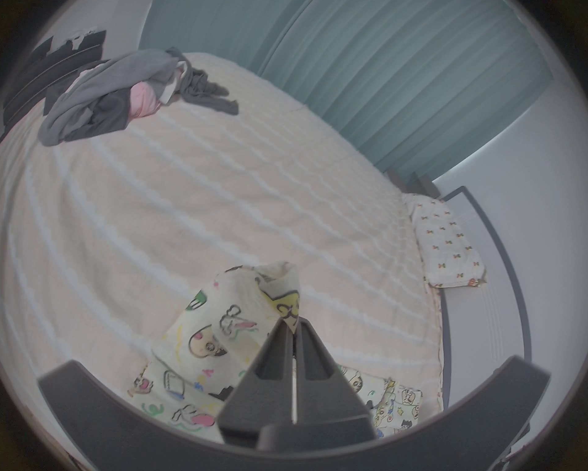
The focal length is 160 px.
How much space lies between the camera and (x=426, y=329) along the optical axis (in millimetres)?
427

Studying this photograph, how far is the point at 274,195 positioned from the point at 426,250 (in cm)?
79.4

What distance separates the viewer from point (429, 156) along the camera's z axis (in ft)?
3.412

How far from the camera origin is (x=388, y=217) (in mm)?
614

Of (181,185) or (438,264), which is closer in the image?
(181,185)

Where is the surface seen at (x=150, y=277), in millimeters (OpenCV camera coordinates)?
(-163, 48, 140)

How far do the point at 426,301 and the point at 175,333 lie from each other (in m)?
0.806

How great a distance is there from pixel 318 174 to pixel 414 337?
578 mm

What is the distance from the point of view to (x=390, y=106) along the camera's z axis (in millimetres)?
835

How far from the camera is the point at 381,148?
1.100 m

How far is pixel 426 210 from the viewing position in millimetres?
794

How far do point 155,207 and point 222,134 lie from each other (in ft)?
0.762

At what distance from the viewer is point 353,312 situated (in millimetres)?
277

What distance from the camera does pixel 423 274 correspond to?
604 millimetres

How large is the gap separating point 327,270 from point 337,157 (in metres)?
0.501

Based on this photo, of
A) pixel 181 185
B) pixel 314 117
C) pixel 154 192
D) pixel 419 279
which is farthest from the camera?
pixel 314 117

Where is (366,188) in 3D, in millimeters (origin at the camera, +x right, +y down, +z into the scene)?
(307, -200, 623)

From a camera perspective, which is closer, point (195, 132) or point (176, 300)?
point (176, 300)

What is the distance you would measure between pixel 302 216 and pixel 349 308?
200 mm

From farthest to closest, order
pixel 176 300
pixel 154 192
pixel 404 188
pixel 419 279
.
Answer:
1. pixel 404 188
2. pixel 419 279
3. pixel 154 192
4. pixel 176 300

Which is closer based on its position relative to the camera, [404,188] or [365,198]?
[365,198]

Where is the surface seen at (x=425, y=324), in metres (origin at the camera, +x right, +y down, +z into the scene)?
(0.482, 0.325, 0.433)

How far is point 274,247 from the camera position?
24.9 centimetres
